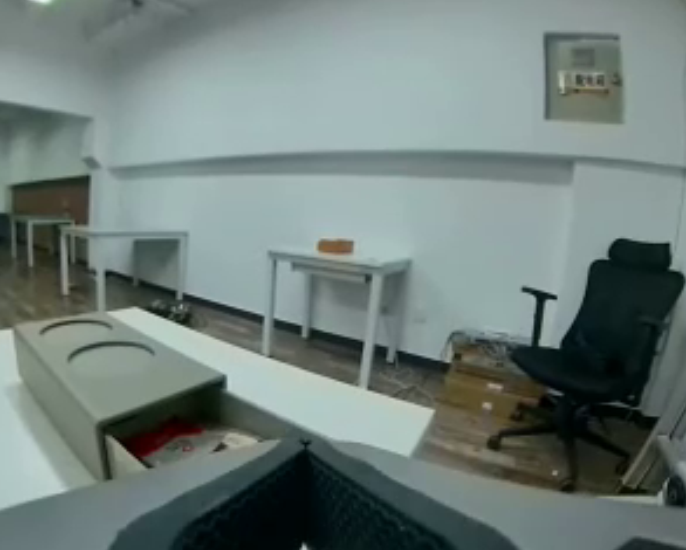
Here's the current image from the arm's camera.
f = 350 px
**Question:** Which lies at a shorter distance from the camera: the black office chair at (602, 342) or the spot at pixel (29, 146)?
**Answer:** black office chair at (602, 342)

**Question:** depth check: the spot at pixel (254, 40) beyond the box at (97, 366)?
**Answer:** yes

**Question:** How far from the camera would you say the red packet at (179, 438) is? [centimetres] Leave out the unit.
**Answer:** 23.2

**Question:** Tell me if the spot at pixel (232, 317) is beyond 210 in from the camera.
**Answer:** no

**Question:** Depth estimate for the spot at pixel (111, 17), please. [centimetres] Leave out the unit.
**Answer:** 291.7

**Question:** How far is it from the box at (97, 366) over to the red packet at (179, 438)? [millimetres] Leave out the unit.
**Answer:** 101

